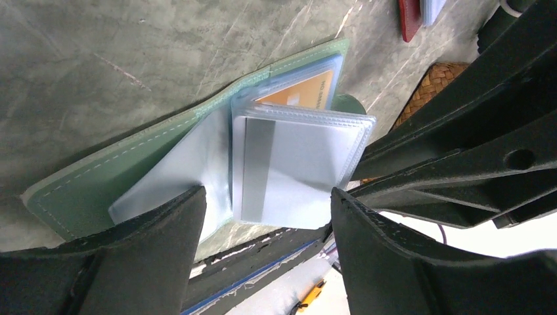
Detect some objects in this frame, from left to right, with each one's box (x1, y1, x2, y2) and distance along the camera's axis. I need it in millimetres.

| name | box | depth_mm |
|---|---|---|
| white plastic card | [232, 103, 375, 229] | 141 |
| orange card | [256, 70, 334, 109] | 158 |
| red card holder | [399, 0, 422, 43] | 194 |

